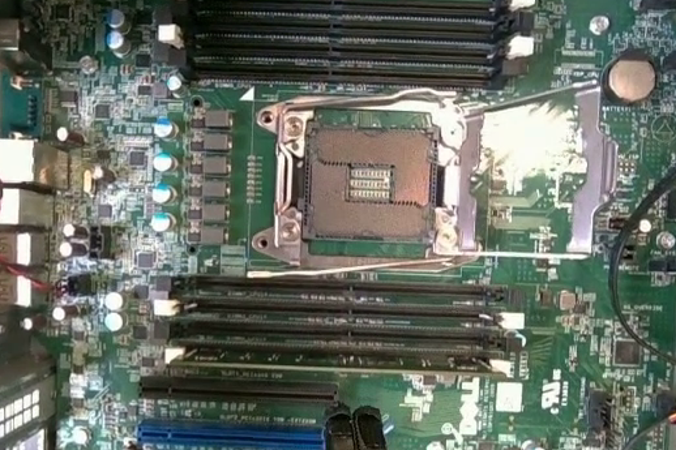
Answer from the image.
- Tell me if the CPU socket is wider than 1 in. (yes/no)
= yes
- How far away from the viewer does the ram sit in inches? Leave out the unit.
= 9.1
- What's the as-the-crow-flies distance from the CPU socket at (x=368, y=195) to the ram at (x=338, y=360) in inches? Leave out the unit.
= 3.0
